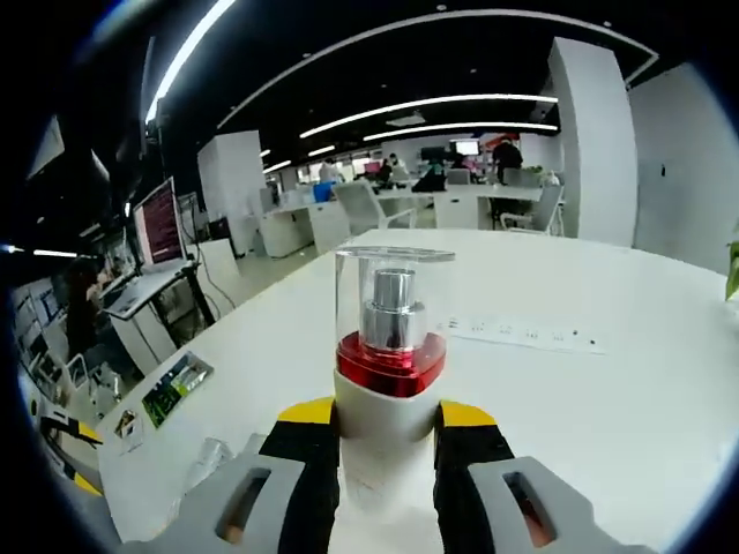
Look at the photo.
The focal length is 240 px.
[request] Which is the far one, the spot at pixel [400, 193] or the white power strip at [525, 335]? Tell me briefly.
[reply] The spot at pixel [400, 193], I'd say.
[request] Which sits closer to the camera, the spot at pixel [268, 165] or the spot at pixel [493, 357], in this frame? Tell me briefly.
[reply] The spot at pixel [493, 357], it seems.
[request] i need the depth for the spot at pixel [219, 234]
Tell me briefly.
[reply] Somewhere near 12.0 ft.
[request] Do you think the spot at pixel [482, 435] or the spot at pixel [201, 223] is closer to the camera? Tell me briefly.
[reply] Pretty sure it's the spot at pixel [482, 435].
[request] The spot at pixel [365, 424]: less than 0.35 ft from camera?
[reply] yep
